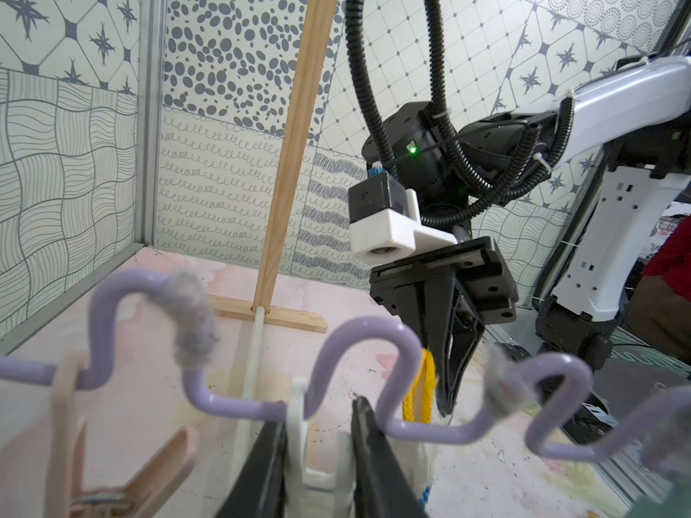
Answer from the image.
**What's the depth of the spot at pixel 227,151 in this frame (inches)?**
Roughly 23.2 inches.

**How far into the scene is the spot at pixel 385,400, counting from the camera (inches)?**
3.3 inches.

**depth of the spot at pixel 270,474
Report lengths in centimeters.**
6.5 centimeters, roughly.

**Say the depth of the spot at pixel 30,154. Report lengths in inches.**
It's roughly 11.8 inches from the lens.

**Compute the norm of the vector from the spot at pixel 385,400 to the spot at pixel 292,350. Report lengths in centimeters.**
About 36.4 centimeters, straight-line.

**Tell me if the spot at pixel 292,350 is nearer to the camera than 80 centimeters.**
Yes.

